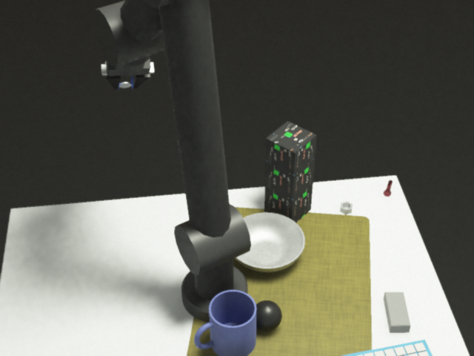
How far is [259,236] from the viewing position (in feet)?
5.283

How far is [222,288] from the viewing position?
4.697 ft

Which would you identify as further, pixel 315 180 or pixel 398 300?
pixel 315 180

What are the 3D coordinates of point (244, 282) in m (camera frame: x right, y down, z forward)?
(0.013, 0.199, 1.481)

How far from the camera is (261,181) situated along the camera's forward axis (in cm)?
281.9

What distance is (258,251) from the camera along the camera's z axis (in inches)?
62.27

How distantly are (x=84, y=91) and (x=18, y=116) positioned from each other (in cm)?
29.6

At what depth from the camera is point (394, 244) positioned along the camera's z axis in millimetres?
1600

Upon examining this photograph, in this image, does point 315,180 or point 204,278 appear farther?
point 315,180

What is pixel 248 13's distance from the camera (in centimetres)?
371.6

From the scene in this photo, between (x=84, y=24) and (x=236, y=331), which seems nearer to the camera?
(x=236, y=331)

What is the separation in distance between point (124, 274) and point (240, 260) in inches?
9.28

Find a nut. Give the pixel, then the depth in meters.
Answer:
[346,205], 1.679 meters

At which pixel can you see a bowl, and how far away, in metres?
(272, 242), 1.600 metres

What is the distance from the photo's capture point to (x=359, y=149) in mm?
2949

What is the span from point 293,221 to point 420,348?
0.366m

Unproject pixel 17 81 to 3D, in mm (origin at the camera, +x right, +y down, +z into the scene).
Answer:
(-940, -410, 3307)

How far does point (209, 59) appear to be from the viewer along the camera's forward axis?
3.808 ft

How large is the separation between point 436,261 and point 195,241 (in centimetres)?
140.2
